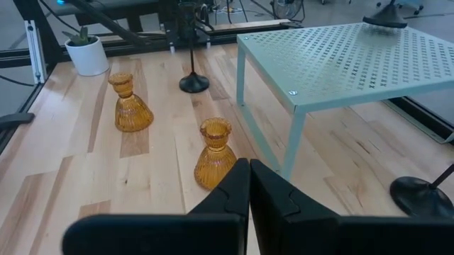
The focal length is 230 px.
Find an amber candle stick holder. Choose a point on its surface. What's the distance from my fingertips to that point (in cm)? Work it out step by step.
Where the fingertips would meet: pixel (249, 168), depth ≈ 10.9 cm
Amber candle stick holder: pixel (216, 161), depth ≈ 30.7 cm
Forward = object depth - fingertip depth = 30.7 - 10.9 = 19.8 cm
Right of the fingertips ≈ -2.4 cm
Down from the fingertips ≈ 2.5 cm
Total distance = √(forward² + right² + down²) = √(19.8² + (-2.4)² + 2.5²) = 20.1 cm
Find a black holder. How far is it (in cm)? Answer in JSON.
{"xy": [418, 197], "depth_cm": 29.4}
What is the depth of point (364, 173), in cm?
34.3
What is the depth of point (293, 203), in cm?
6.4
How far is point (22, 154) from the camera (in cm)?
36.7
